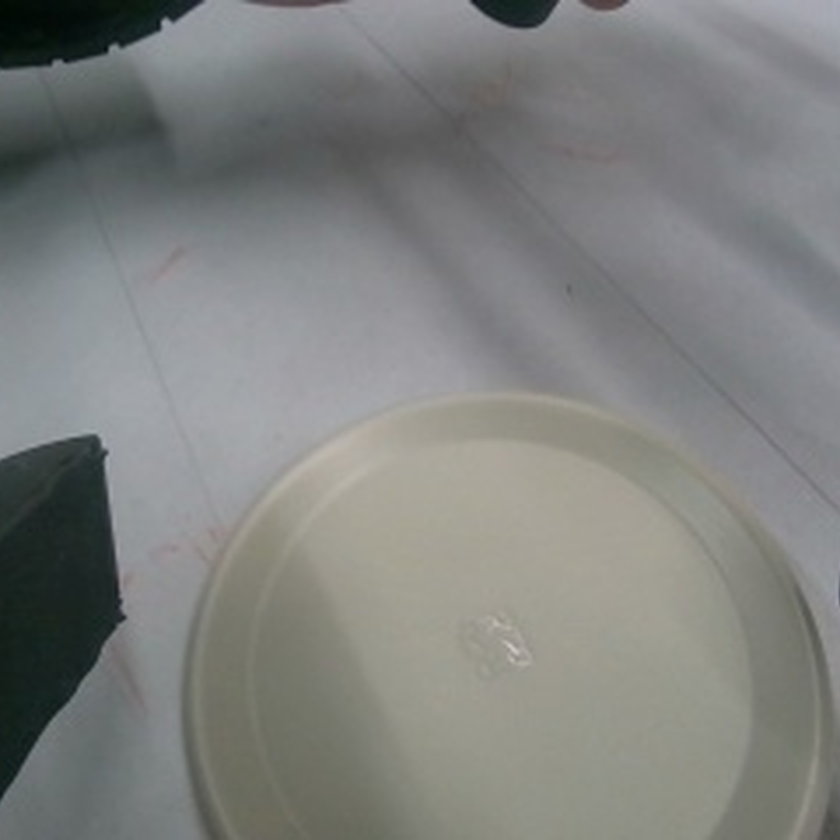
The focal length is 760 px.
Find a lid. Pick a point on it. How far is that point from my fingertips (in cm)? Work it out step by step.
Where the fingertips would meet: pixel (468, 463), depth ≈ 11.2 cm
Lid: pixel (505, 656), depth ≈ 11.6 cm
Ahead = object depth - fingertip depth = 11.6 - 11.2 = 0.4 cm
Right of the fingertips ≈ 0.6 cm
Down from the fingertips ≈ 3.0 cm
Total distance = √(ahead² + right² + down²) = √(0.4² + 0.6² + 3.0²) = 3.1 cm
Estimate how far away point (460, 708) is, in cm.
11.2
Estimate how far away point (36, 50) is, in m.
0.15
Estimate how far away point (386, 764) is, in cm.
10.9
